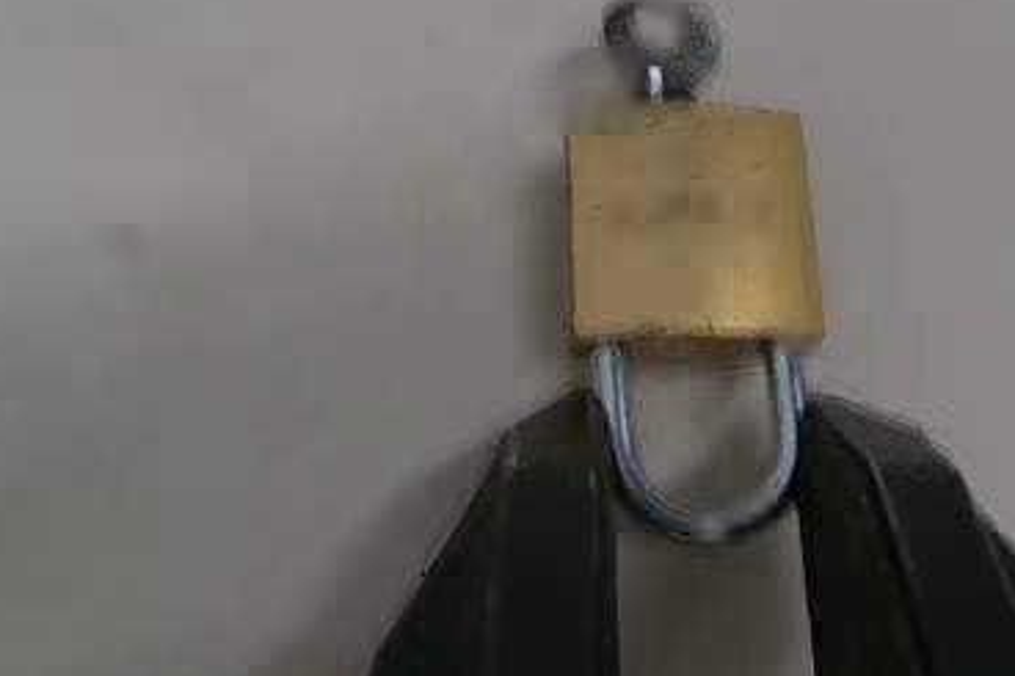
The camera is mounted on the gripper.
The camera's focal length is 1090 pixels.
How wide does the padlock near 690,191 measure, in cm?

2.3 cm.

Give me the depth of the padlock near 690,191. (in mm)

100 mm.

